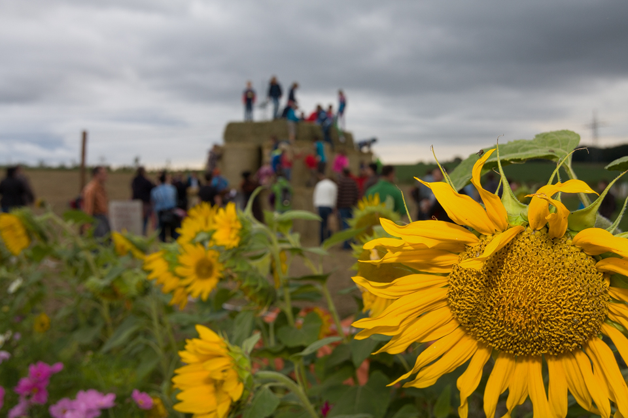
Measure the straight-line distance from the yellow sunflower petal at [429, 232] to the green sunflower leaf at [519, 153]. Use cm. 10.4 centimeters
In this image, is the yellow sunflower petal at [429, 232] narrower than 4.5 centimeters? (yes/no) Yes
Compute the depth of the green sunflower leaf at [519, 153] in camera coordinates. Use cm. 54.3 centimeters
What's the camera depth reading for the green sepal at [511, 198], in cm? 51.1 centimeters
